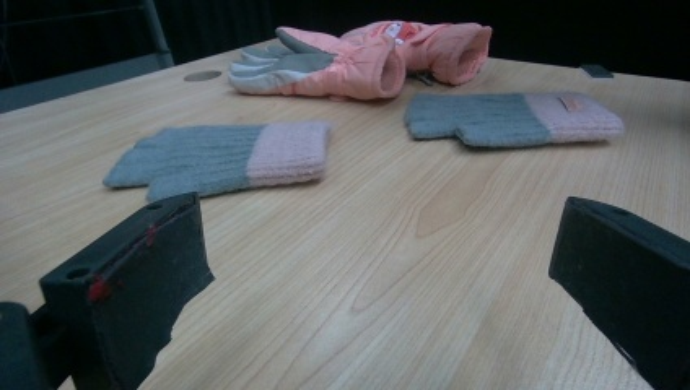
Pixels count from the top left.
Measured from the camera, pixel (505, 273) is seventeen centimetres away.
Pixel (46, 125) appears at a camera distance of thirty-five centimetres.
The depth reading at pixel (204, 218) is twenty-two centimetres.
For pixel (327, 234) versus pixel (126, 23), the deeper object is pixel (126, 23).
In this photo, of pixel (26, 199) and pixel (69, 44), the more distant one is pixel (69, 44).
